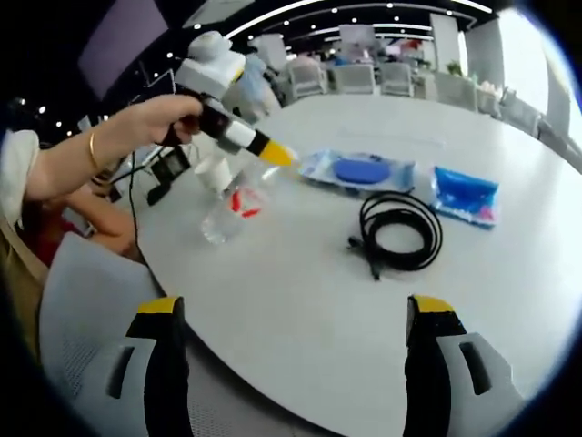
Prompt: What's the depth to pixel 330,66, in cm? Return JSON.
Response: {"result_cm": 354.4}

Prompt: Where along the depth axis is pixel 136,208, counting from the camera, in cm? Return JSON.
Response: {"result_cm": 51.4}

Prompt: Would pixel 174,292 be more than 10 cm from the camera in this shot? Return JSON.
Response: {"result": true}

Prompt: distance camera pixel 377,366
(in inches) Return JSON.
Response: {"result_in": 5.0}

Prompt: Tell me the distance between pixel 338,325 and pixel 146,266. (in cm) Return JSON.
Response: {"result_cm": 37.8}

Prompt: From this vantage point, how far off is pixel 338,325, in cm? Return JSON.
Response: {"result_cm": 17.0}

